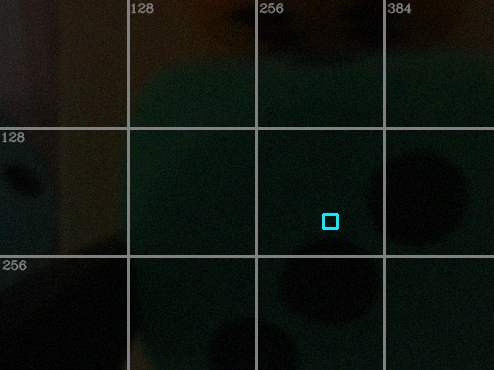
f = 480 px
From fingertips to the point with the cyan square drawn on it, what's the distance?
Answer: 2.9 centimetres.
